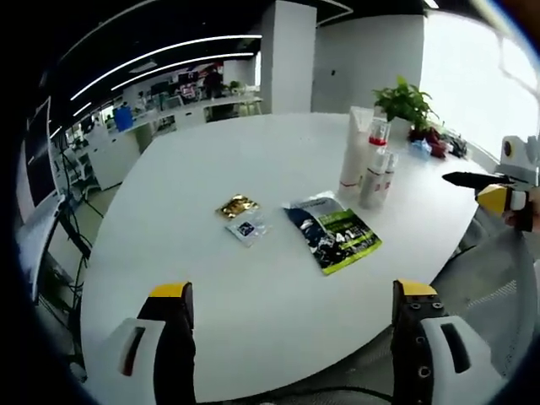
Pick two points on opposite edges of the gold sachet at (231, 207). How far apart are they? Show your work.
True span ≈ 6.7 cm
Edges: (219, 213), (250, 199)
Span in pixels = √((250 − 219)² + (213 − 199)²) = 34 px
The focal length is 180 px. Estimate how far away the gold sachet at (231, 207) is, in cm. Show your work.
Distance from the camera = focal length × true span ÷ span in pixels = 180 × 6.7 ÷ 34 = 35.5 cm
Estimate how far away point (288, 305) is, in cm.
19.7
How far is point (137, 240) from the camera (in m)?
0.250
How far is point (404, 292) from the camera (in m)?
0.077
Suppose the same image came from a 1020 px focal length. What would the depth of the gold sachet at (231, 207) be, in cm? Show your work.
Distance from the camera = focal length × true span ÷ span in pixels = 1020 × 6.7 ÷ 34 = 201.0 cm
